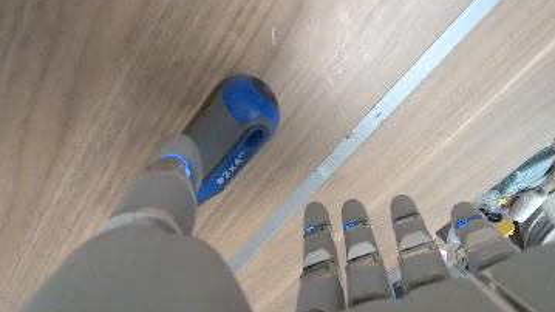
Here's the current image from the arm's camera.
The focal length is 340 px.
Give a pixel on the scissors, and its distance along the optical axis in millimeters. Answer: I can't find the scissors in this picture.
